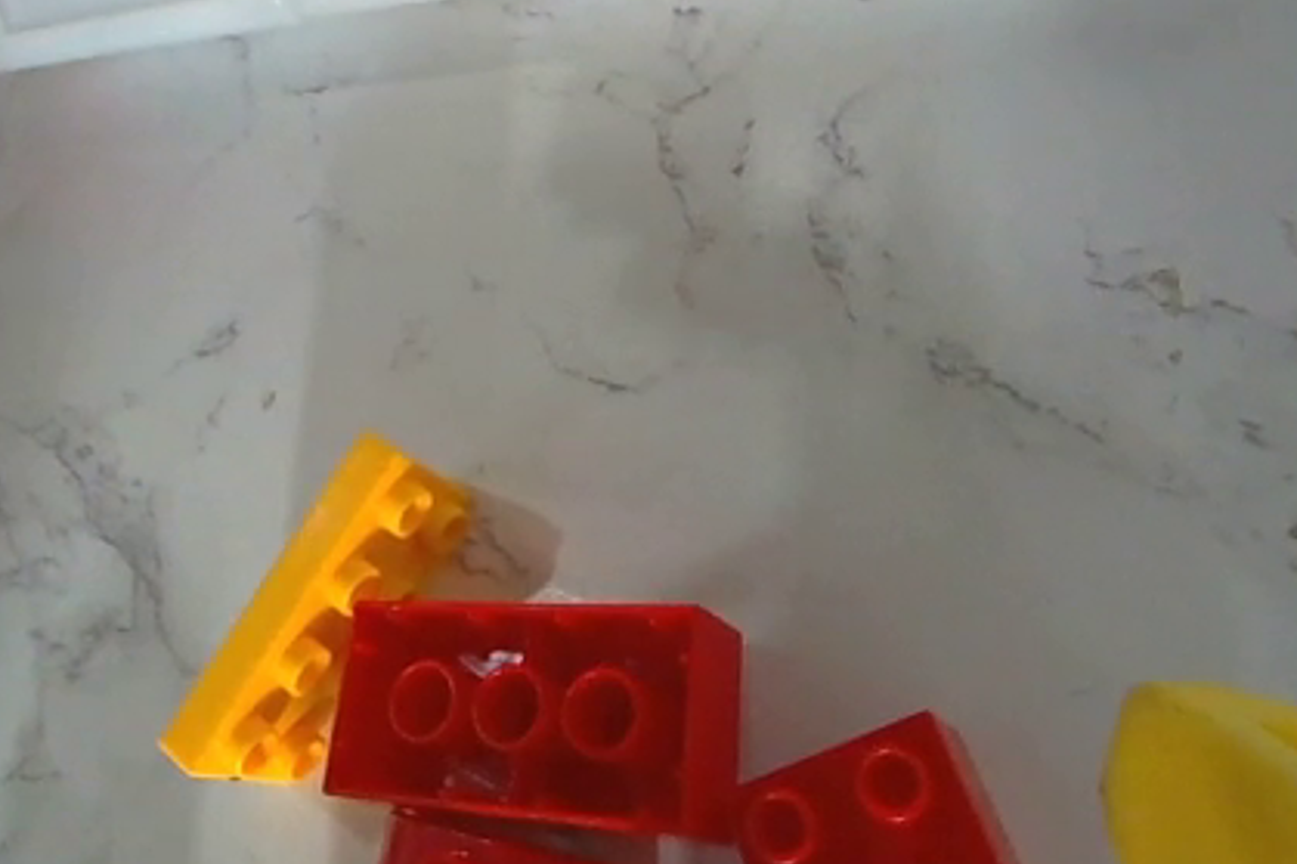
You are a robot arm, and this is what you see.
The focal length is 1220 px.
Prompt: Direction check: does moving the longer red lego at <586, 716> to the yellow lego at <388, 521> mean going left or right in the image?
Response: Left

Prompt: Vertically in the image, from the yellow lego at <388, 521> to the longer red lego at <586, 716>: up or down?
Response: Down

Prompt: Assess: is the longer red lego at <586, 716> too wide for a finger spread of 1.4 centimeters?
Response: Yes

